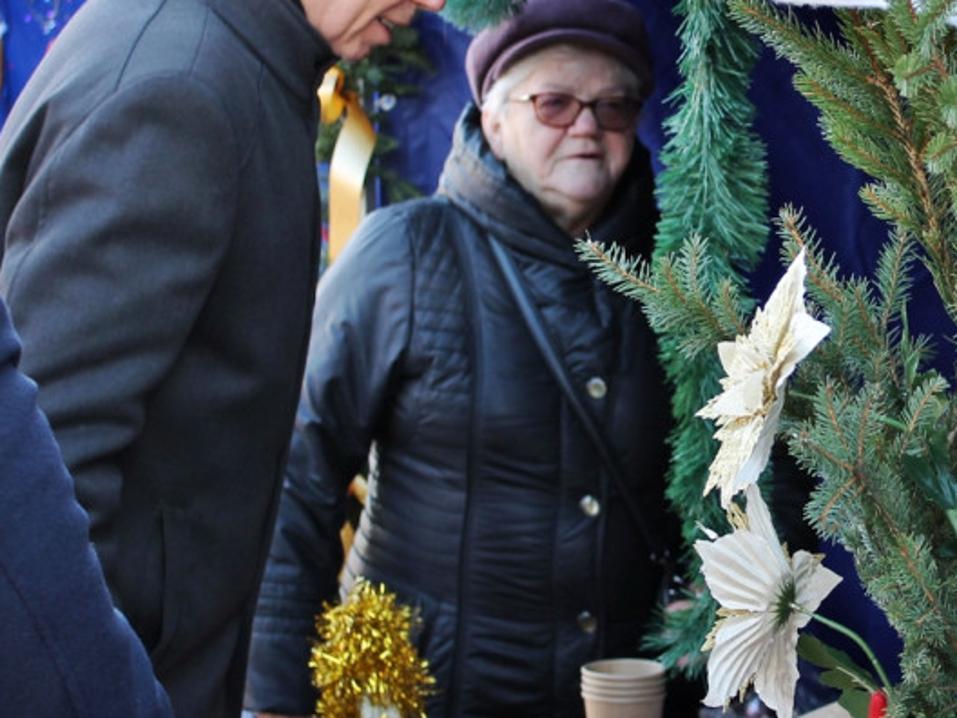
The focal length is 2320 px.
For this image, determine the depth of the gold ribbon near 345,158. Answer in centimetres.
That's 321.8 centimetres.
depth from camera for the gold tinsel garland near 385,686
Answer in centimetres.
Close to 216.5 centimetres.
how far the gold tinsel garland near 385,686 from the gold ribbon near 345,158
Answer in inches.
They're about 47.6 inches apart.
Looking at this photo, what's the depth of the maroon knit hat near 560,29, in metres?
About 2.645 metres.
